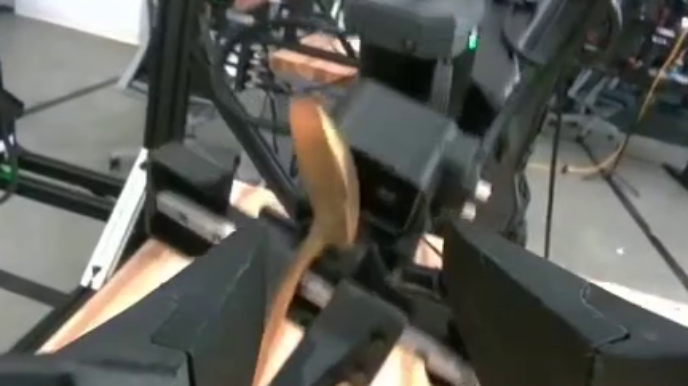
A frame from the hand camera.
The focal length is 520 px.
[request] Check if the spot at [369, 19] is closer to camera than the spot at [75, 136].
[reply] yes
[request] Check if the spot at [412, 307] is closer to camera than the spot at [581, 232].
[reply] yes
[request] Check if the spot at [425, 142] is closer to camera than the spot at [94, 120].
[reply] yes
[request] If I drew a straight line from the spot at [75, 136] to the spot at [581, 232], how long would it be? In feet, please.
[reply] about 9.1 feet
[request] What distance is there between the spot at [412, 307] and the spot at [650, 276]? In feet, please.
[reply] about 9.3 feet
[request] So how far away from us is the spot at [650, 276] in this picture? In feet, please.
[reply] about 8.6 feet
